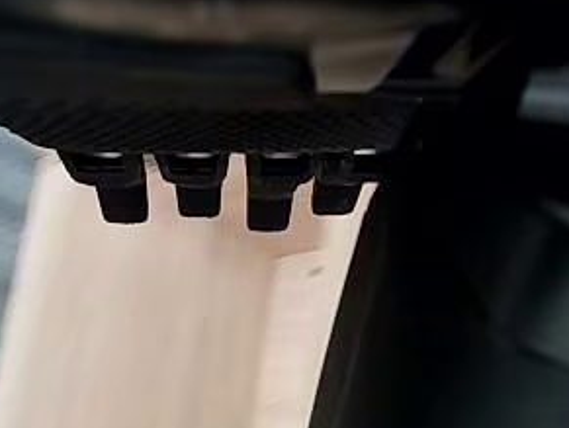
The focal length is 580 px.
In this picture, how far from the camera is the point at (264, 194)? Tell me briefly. The point at (264, 194) has a depth from the camera of 12.3 cm.
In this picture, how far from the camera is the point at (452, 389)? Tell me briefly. The point at (452, 389) has a depth from the camera of 4.5 cm.
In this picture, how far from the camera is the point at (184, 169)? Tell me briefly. The point at (184, 169) has a depth from the camera of 11.2 cm.
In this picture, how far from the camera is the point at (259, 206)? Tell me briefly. The point at (259, 206) has a depth from the camera of 14.6 cm.
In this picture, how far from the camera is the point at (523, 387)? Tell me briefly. The point at (523, 387) has a depth from the camera of 4.3 cm.
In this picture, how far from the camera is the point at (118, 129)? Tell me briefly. The point at (118, 129) has a depth from the camera of 7.4 cm.
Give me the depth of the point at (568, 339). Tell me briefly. The point at (568, 339) sits 4.2 cm from the camera.
